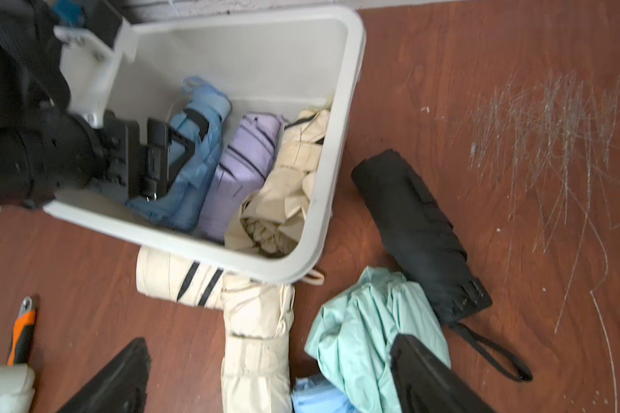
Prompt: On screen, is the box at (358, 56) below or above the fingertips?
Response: Above

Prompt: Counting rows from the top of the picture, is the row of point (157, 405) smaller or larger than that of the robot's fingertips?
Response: Larger

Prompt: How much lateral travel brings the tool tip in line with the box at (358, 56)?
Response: Right 6.3 centimeters

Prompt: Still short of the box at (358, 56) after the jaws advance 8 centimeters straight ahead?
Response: Yes

